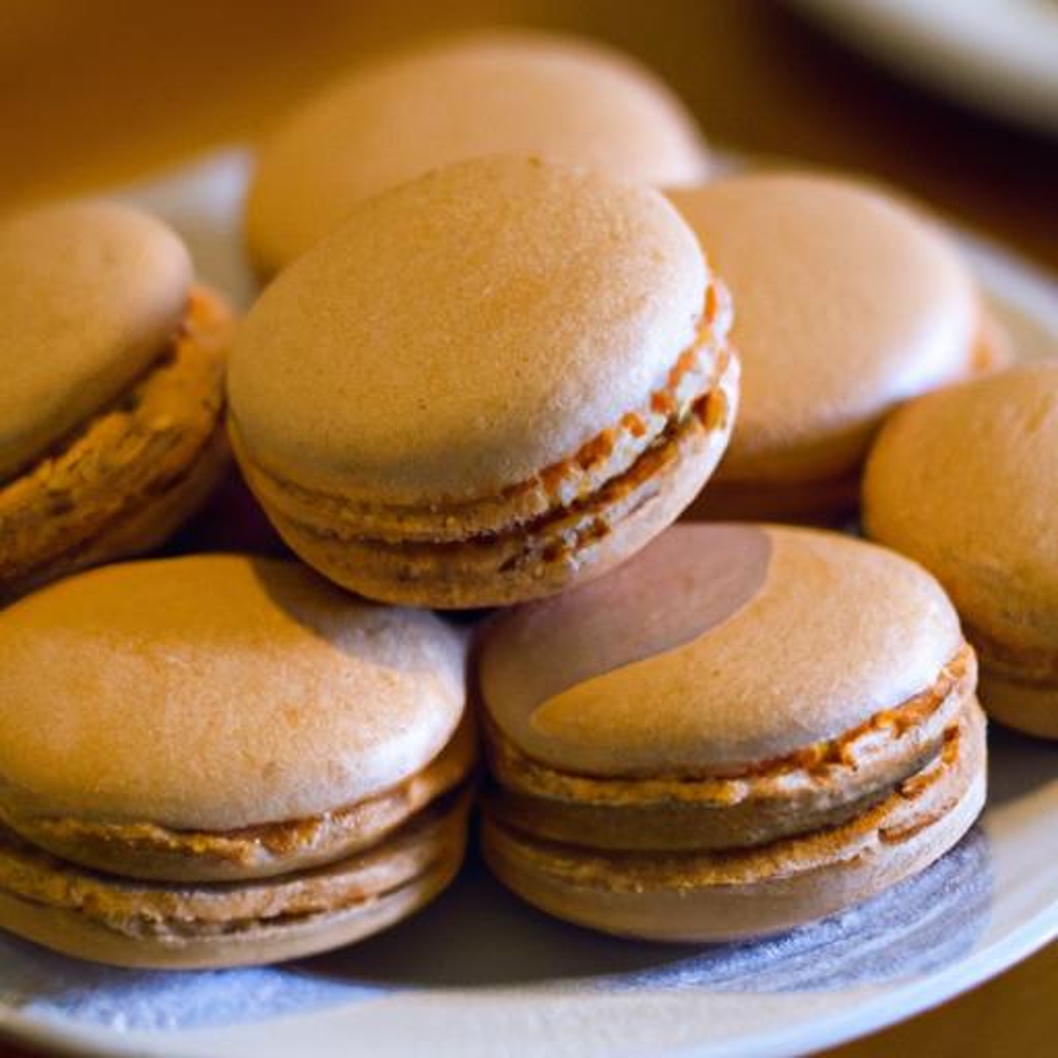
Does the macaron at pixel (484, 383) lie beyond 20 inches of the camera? No.
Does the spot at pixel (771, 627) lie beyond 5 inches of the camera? Yes.
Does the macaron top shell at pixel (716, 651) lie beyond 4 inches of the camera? Yes.
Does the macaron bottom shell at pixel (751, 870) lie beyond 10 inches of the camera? No.
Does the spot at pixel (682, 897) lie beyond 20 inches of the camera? No.
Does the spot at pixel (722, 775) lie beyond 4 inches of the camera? Yes.
